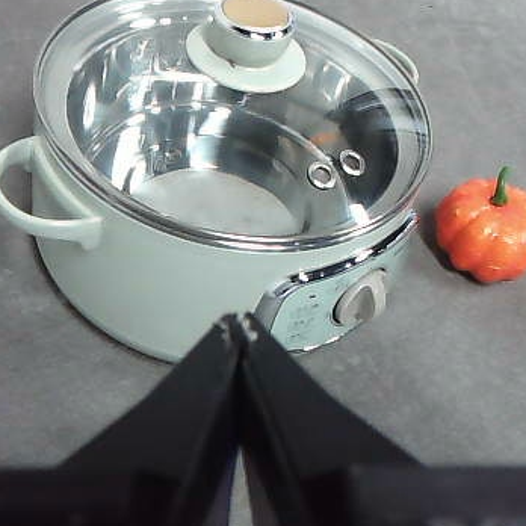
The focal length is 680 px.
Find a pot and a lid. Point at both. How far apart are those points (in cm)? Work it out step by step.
Pot: at (224, 157), depth ≈ 52.9 cm
Lid: at (215, 114), depth ≈ 49.9 cm
Gap in the image plane ≈ 3.1 cm
Depth gap = 52.9 - 49.9 = 3.0 cm
Distance = √(gap in the image plane² + depth gap²) = √(3.1² + 3.0²) = 4.3 cm
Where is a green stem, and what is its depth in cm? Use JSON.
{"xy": [501, 197], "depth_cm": 50.8}
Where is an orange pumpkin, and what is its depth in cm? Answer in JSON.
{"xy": [493, 230], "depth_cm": 49.6}
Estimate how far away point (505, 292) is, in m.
0.525
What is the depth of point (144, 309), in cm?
38.2
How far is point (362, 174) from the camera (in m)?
0.455
